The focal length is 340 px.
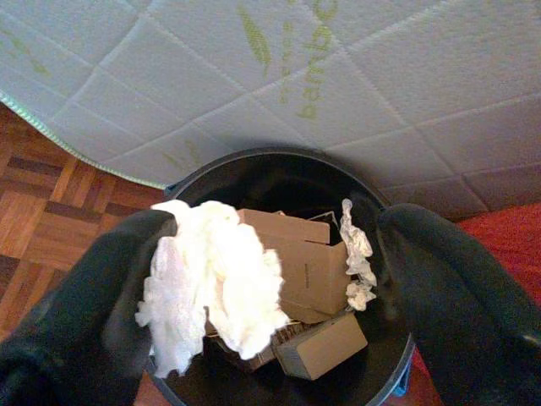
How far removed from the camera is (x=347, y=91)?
0.264 metres

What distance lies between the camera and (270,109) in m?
0.313

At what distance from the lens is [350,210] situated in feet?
1.330

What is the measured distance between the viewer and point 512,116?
24.8 cm

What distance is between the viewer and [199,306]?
3.51 inches

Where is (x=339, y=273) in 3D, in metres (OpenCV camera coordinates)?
(0.087, 0.092, 0.432)

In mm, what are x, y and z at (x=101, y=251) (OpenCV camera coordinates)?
(-34, 10, 68)

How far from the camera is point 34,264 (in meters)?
0.667

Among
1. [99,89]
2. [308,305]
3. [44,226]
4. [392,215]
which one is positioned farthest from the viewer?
[44,226]

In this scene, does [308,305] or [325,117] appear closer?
[325,117]

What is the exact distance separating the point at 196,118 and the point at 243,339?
0.303m

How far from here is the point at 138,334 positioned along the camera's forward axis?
7.4 cm

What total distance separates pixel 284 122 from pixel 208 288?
0.839ft

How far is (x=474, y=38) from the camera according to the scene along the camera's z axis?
0.640 ft

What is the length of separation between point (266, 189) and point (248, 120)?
0.365 ft

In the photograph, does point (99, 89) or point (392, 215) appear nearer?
point (392, 215)

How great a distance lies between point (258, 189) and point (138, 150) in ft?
0.644

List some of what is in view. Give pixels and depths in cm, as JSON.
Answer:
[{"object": "smaller white scrap", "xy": [357, 255], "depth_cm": 40.2}, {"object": "crumpled white tissue", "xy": [215, 283], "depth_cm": 9.7}]
